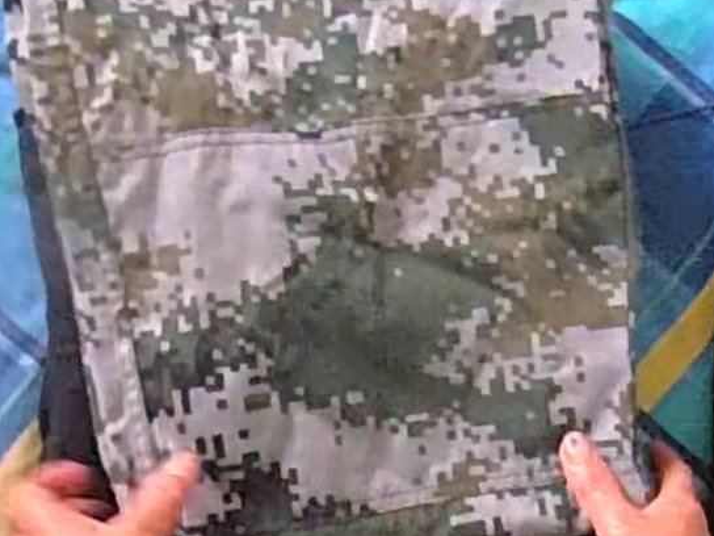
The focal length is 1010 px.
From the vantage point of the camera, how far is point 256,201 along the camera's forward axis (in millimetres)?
514

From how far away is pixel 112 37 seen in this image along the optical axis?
53.0 centimetres

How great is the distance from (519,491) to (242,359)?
15.9 cm

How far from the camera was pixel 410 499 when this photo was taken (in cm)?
51.7

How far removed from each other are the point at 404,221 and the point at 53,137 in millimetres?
180

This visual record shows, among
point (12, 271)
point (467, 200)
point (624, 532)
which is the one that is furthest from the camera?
point (12, 271)

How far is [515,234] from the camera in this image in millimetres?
531

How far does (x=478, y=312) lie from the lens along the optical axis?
53.0cm

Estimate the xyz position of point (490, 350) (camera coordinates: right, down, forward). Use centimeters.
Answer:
(7.0, 4.3, 52.9)

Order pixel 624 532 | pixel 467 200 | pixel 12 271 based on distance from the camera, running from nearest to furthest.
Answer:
pixel 624 532 → pixel 467 200 → pixel 12 271

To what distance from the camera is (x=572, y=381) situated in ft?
1.718

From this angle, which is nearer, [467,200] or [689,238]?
[467,200]

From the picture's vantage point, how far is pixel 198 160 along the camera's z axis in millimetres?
516

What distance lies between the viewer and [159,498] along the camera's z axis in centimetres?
46.5

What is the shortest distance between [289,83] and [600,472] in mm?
258

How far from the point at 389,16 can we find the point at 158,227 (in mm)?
164

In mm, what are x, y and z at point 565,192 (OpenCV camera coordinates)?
(109, -40, 526)

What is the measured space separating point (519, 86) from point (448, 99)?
0.038 metres

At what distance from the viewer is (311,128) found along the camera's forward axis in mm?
531

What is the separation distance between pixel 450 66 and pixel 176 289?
18.4 cm

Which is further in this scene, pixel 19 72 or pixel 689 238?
pixel 689 238

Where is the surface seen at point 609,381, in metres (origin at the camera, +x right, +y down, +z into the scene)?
(0.132, 0.059, 0.520)
